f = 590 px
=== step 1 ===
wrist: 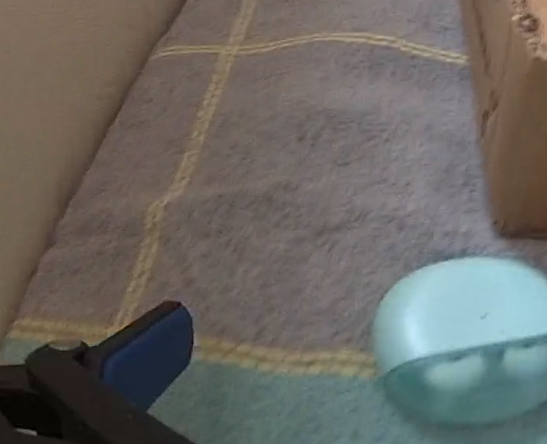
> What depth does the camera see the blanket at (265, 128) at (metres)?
~0.239 metres
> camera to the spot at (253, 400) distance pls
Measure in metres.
~0.170 metres
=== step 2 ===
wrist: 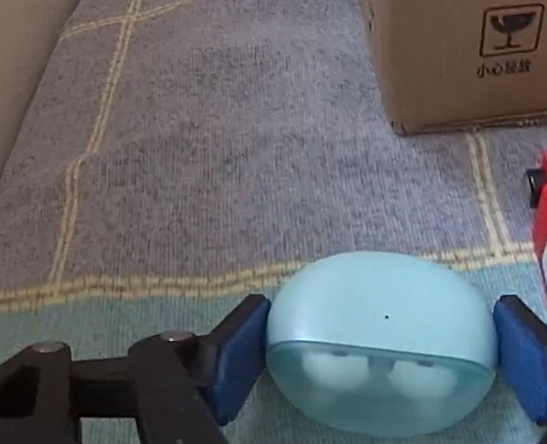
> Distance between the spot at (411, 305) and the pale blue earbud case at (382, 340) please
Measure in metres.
~0.011 metres
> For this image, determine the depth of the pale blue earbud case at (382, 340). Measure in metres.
~0.127 metres
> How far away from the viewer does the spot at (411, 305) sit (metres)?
~0.132 metres
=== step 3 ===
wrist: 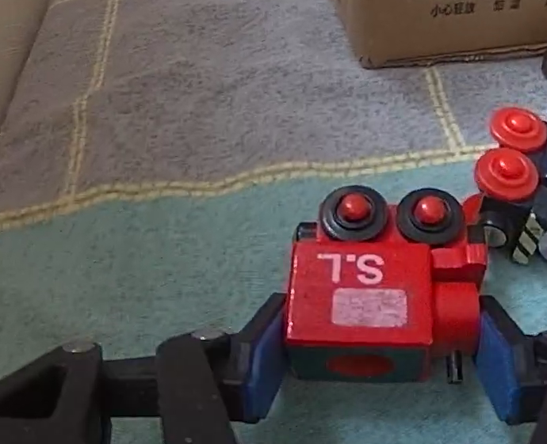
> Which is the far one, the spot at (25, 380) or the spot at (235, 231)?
the spot at (235, 231)
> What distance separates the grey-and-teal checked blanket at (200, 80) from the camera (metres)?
~0.245 metres
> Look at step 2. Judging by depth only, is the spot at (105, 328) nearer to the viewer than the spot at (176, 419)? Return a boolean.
false
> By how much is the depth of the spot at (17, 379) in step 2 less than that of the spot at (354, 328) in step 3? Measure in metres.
0.045 metres
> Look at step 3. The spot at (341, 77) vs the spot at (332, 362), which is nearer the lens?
the spot at (332, 362)
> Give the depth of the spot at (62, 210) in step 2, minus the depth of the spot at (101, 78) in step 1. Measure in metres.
-0.042 metres
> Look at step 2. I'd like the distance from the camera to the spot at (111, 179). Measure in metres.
~0.214 metres
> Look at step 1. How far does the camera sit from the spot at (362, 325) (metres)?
~0.180 metres
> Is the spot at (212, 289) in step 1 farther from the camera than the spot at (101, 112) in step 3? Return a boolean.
false
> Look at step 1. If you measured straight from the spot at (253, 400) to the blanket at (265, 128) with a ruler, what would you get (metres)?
~0.113 metres
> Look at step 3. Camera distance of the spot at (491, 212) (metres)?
~0.168 metres
